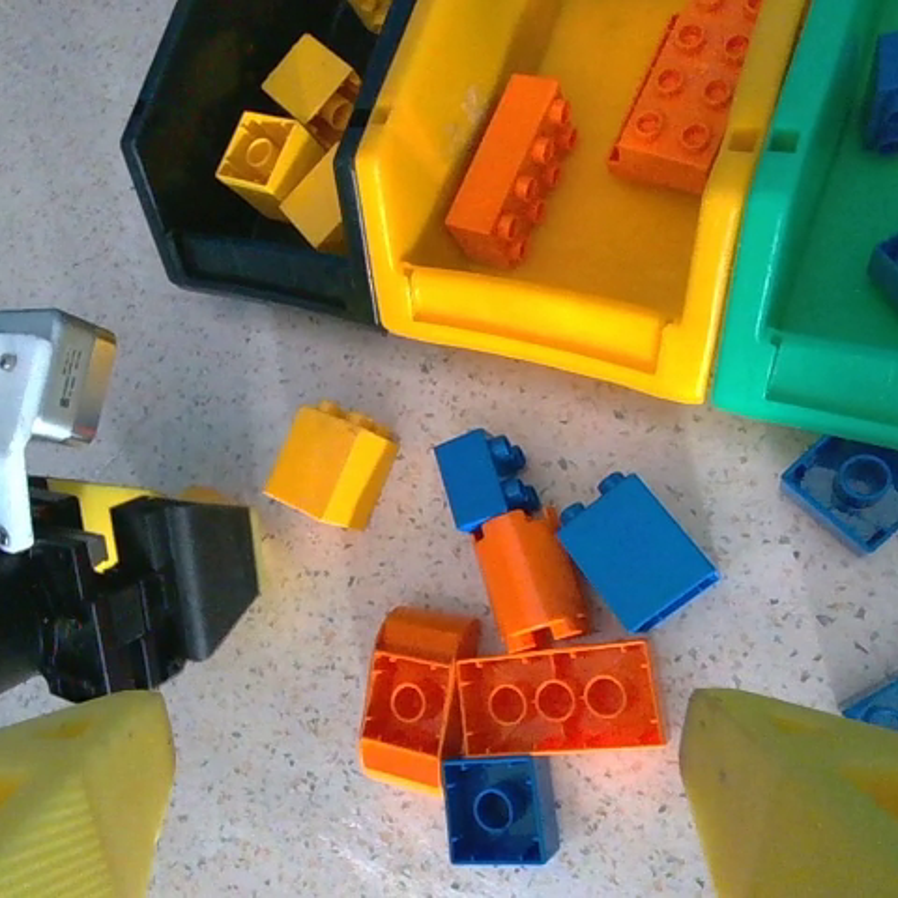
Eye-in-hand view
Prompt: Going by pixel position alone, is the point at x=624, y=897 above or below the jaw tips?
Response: below

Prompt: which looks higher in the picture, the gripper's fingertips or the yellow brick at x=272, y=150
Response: the yellow brick at x=272, y=150

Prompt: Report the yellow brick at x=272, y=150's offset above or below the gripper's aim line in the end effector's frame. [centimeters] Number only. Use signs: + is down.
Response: -5.2

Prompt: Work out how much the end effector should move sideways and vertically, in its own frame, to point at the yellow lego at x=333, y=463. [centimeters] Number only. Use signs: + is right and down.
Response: -3.2, +5.2

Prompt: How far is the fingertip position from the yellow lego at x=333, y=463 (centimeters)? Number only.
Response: 18.8

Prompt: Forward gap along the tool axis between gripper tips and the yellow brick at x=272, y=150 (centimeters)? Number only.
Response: 26.5

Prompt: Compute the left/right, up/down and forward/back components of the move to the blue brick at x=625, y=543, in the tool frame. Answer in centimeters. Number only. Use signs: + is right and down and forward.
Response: +6.3, +5.1, +12.1

